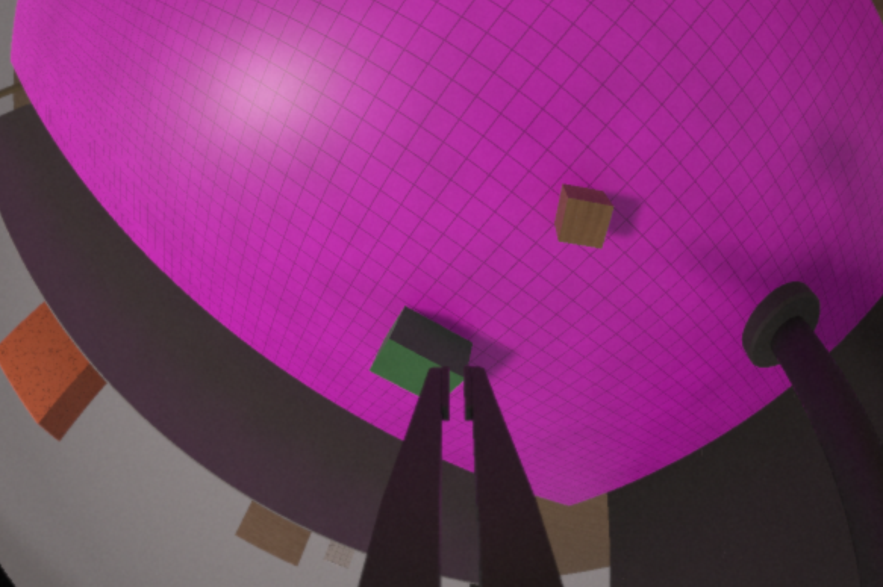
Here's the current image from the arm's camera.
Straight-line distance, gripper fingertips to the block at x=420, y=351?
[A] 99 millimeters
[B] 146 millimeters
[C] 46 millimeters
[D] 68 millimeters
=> [B]
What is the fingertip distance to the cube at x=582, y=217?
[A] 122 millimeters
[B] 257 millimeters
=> [A]
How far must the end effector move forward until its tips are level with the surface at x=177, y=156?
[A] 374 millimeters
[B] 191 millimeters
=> [B]
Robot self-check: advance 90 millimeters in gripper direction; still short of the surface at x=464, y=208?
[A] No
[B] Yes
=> [B]
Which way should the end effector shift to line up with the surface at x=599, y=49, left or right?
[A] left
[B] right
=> [B]
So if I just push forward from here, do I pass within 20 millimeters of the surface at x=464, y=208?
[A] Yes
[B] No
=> [A]
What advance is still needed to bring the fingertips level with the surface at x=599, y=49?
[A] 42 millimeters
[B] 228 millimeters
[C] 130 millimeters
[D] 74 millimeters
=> [C]
